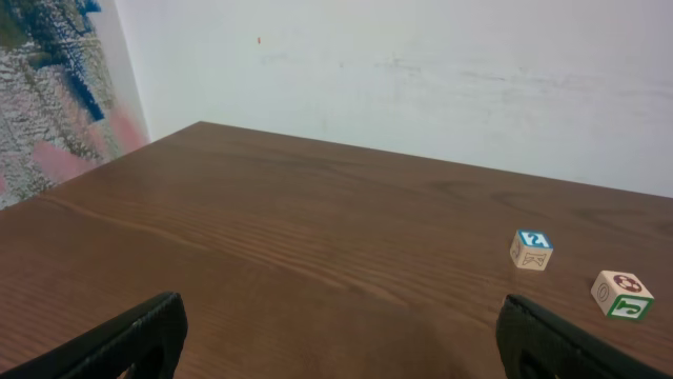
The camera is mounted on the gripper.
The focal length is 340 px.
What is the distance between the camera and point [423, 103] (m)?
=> roughly 0.602m
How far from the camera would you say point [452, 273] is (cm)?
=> roughly 35.7cm
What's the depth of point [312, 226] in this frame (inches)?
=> roughly 16.6in
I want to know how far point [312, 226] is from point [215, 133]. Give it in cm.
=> roughly 37.8cm
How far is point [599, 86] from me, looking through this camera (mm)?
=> roughly 502mm
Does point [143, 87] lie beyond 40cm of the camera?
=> yes
